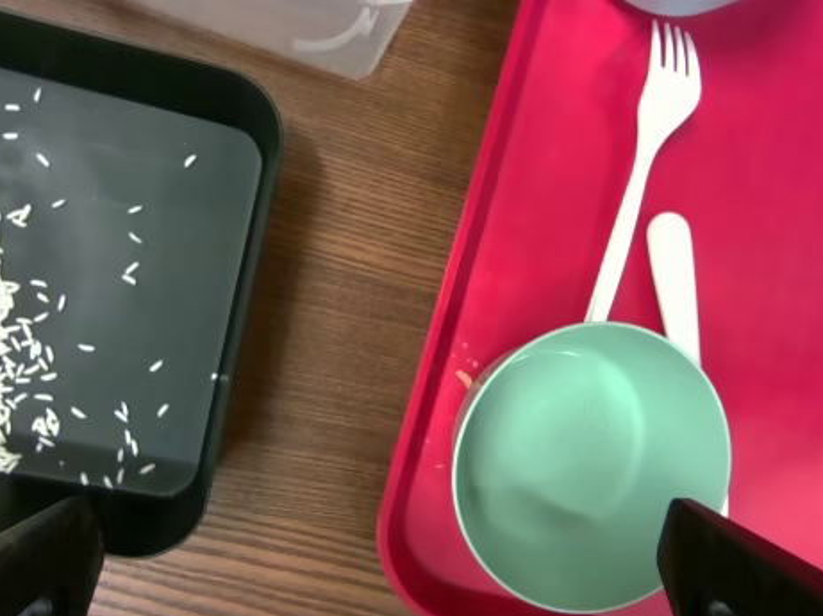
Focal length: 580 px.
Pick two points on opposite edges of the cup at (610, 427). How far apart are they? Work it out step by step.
Physical span ~ 12.0 cm
Edges: (496, 579), (674, 344)
Span in the image = sqrt((674 - 496)**2 + (579 - 344)**2) = 295 px
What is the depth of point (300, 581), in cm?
26.7
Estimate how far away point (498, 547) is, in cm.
25.8
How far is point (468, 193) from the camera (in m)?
0.261
